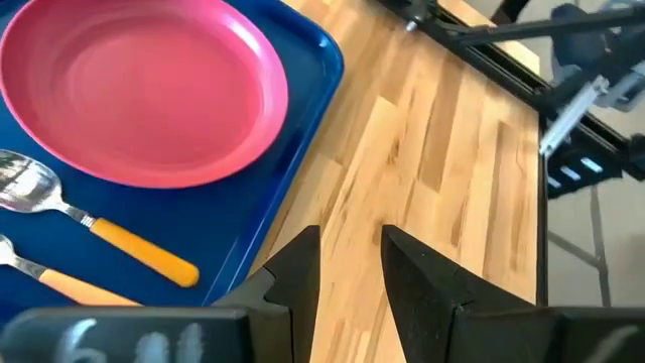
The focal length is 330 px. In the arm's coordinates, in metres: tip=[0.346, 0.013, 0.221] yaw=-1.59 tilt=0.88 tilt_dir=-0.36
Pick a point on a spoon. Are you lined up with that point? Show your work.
Spoon: pixel (30, 183)
Spot straight below the gripper: (243, 310)
Offset right in the picture ≈ -0.184 m
Offset up in the picture ≈ 0.087 m
Picture right, in the arm's axes = (cos(yaw), sin(yaw)) = (cos(-1.59), sin(-1.59)) = (-0.019, -1.000)
Picture up, in the arm's axes = (-sin(yaw), cos(yaw)) = (1.000, -0.019)
Move = offset right · picture right + offset up · picture up = -0.184 · (-0.019, -1.000) + 0.087 · (1.000, -0.019) = (0.090, 0.182) m
Target = tip + move = (0.346, 0.013) + (0.090, 0.182) = (0.436, 0.195) m
Distance to move = √(0.090² + 0.182²) = 0.203 m
Lined up (within 0.02 m)? 0.203 ≥ 0.02, so no
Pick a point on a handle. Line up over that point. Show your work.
Handle: pixel (162, 261)
Spot straight below the gripper: (243, 310)
Offset right in the picture ≈ -0.076 m
Offset up in the picture ≈ 0.037 m
Picture right, in the arm's axes = (cos(yaw), sin(yaw)) = (cos(-1.59), sin(-1.59)) = (-0.019, -1.000)
Picture up, in the arm's axes = (-sin(yaw), cos(yaw)) = (1.000, -0.019)
Move = offset right · picture right + offset up · picture up = -0.076 · (-0.019, -1.000) + 0.037 · (1.000, -0.019) = (0.038, 0.075) m
Target = tip + move = (0.346, 0.013) + (0.038, 0.075) = (0.384, 0.088) m
Distance to move = √(0.038² + 0.075²) = 0.084 m
Lined up to begin with (within 0.02 m)? 0.084 ≥ 0.02, so no
